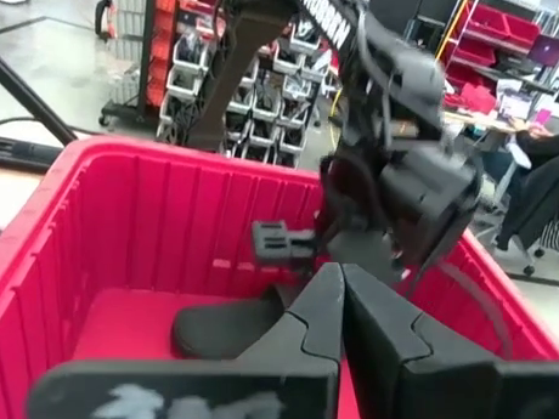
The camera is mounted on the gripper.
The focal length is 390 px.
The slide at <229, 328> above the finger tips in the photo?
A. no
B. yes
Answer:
A
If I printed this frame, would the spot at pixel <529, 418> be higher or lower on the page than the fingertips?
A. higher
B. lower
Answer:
B
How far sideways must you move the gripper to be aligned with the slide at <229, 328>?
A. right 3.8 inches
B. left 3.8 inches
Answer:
B
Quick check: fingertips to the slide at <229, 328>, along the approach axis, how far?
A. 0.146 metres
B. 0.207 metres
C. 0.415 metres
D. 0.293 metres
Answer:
D
